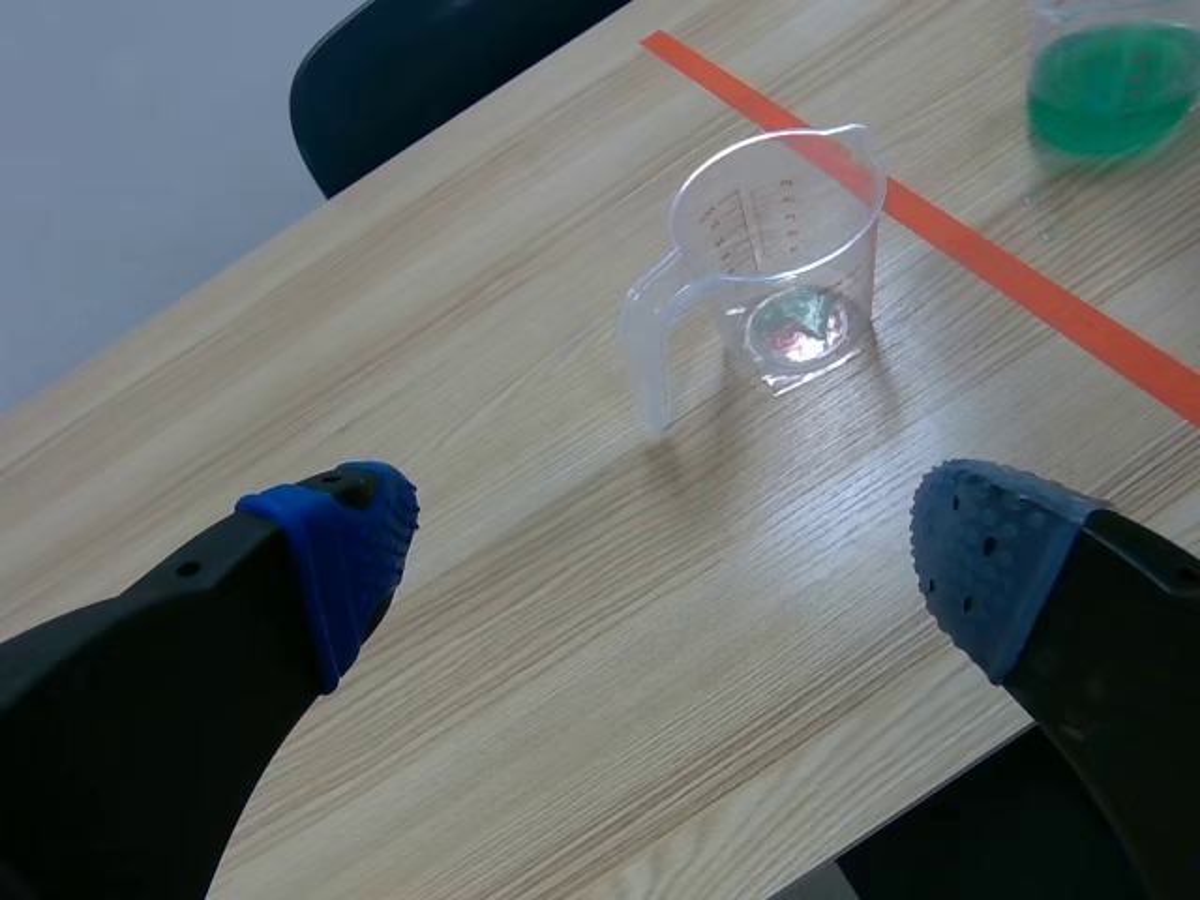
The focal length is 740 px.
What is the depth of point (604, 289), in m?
0.450
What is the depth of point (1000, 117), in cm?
41.2
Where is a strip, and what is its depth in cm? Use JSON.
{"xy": [1064, 310], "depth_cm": 33.9}
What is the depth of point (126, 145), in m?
0.741
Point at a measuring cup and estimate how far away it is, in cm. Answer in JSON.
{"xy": [773, 224], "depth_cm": 37.2}
